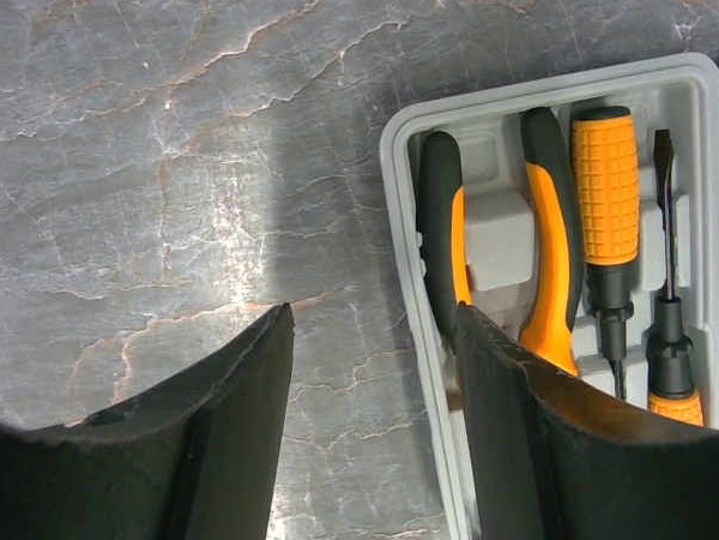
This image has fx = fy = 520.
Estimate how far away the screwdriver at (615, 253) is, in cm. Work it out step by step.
True size ~ 1.8 cm
Endpoints: (585, 255), (636, 252)
Apparent size = sqrt((636 - 585)**2 + (255 - 252)**2) = 51 px
Depth = focal length * true size / apparent size = 520 * 1.8 / 51 = 18.4 cm
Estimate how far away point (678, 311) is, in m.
0.20
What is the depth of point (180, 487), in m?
0.06
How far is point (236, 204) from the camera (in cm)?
19.2
